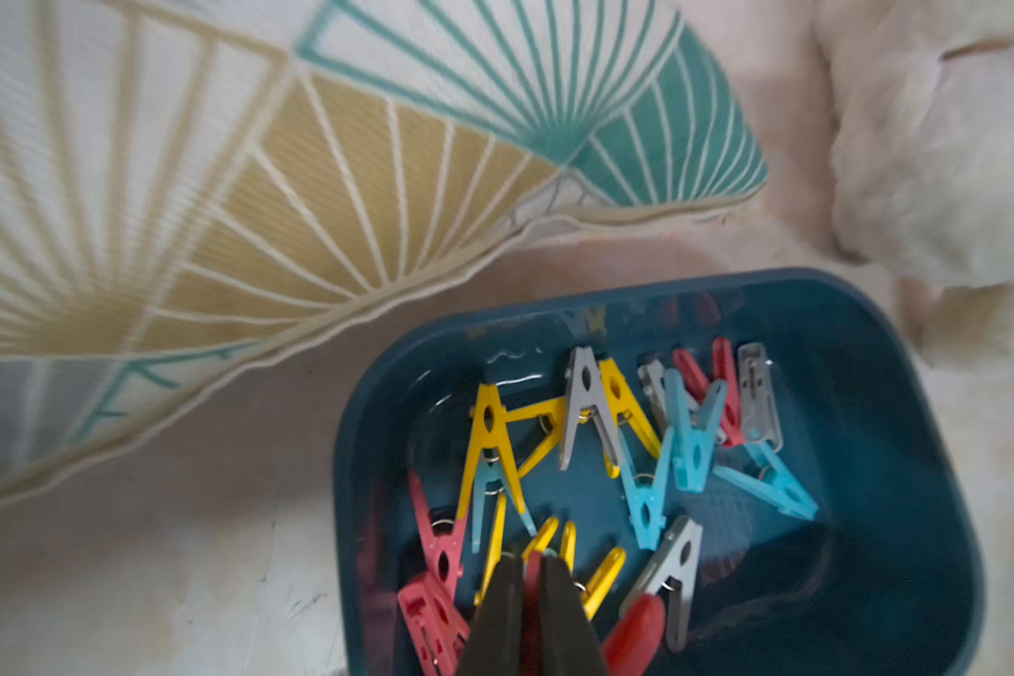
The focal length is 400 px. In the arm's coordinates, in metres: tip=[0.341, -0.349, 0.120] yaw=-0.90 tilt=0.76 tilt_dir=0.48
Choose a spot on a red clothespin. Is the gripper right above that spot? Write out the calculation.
Red clothespin: pixel (440, 546)
Going straight down, the gripper lands at: (526, 579)
Error right in the picture ≈ -0.022 m
Error up in the picture ≈ -0.007 m (measured parallel to the ground, though from here the point appears above the landing spot)
Picture right, in the arm's axes = (cos(yaw), sin(yaw)) = (cos(-0.90), sin(-0.90)) = (0.622, -0.783)
Picture up, in the arm's axes = (-sin(yaw), cos(yaw)) = (0.783, 0.622)
Move = error right * picture right + error up * picture up = -0.022 * (0.622, -0.783) + (-0.007) * (0.783, 0.622) = (-0.019, 0.013) m
Goal = tip + move = (0.341, -0.349) + (-0.019, 0.013) = (0.322, -0.336) m
Distance to move = sqrt((-0.019)^2 + 0.013^2) = 0.023 m
Lined up (within 0.02 m)? 0.023 >= 0.02, so no
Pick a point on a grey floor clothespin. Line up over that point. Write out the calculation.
Grey floor clothespin: pixel (670, 571)
Going straight down, the gripper lands at: (526, 579)
Error right in the picture ≈ 0.088 m
Error up in the picture ≈ -0.020 m
Picture right, in the arm's axes = (cos(yaw), sin(yaw)) = (cos(-0.90), sin(-0.90)) = (0.622, -0.783)
Picture up, in the arm's axes = (-sin(yaw), cos(yaw)) = (0.783, 0.622)
Move = error right * picture right + error up * picture up = 0.088 * (0.622, -0.783) + (-0.020) * (0.783, 0.622) = (0.039, -0.081) m
Goal = tip + move = (0.341, -0.349) + (0.039, -0.081) = (0.380, -0.430) m
Distance to move = sqrt(0.039^2 + (-0.081)^2) = 0.090 m
Lined up already (within 0.02 m)? 0.090 >= 0.02, so no
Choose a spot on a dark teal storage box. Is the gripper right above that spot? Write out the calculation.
Dark teal storage box: pixel (840, 623)
Going straight down, the gripper lands at: (526, 579)
Error right in the picture ≈ 0.169 m
Error up in the picture ≈ -0.043 m
Picture right, in the arm's axes = (cos(yaw), sin(yaw)) = (cos(-0.90), sin(-0.90)) = (0.622, -0.783)
Picture up, in the arm's axes = (-sin(yaw), cos(yaw)) = (0.783, 0.622)
Move = error right * picture right + error up * picture up = 0.169 * (0.622, -0.783) + (-0.043) * (0.783, 0.622) = (0.071, -0.159) m
Goal = tip + move = (0.341, -0.349) + (0.071, -0.159) = (0.412, -0.508) m
Distance to move = sqrt(0.071^2 + (-0.159)^2) = 0.174 m
Lined up (within 0.02 m)? 0.174 >= 0.02, so no
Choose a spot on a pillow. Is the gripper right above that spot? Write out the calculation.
Pillow: pixel (237, 172)
Going straight down, the gripper lands at: (526, 579)
Error right in the picture ≈ -0.066 m
Error up in the picture ≈ 0.082 m
Picture right, in the arm's axes = (cos(yaw), sin(yaw)) = (cos(-0.90), sin(-0.90)) = (0.622, -0.783)
Picture up, in the arm's axes = (-sin(yaw), cos(yaw)) = (0.783, 0.622)
Move = error right * picture right + error up * picture up = -0.066 * (0.622, -0.783) + 0.082 * (0.783, 0.622) = (0.023, 0.103) m
Goal = tip + move = (0.341, -0.349) + (0.023, 0.103) = (0.364, -0.246) m
Distance to move = sqrt(0.023^2 + 0.103^2) = 0.106 m
Lined up (within 0.02 m)? 0.106 >= 0.02, so no
